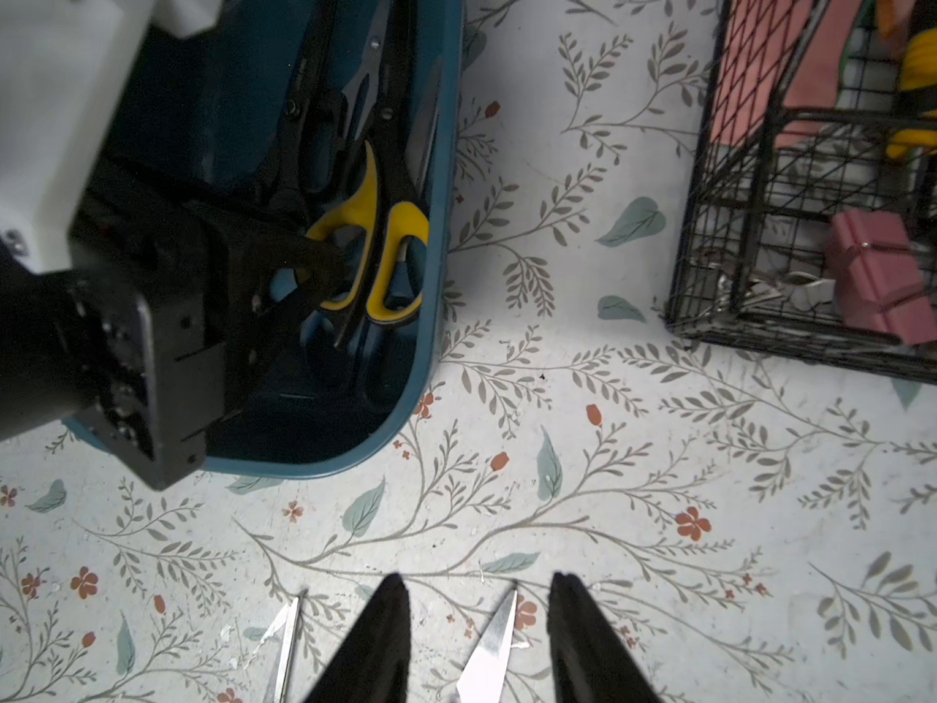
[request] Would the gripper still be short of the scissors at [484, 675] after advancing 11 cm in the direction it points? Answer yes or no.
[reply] no
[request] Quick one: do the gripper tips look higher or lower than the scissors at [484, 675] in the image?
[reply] higher
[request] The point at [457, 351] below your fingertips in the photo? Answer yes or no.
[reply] no
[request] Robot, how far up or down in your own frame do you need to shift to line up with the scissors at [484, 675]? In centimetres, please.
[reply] down by 13
